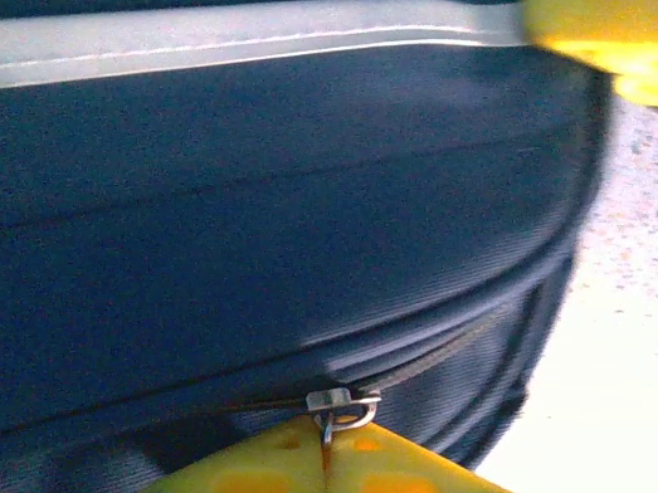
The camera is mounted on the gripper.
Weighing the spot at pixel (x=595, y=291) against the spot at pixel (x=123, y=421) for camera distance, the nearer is the spot at pixel (x=123, y=421).
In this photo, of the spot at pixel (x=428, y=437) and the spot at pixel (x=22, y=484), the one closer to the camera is the spot at pixel (x=22, y=484).
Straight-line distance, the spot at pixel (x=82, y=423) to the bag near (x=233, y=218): 0.04m.
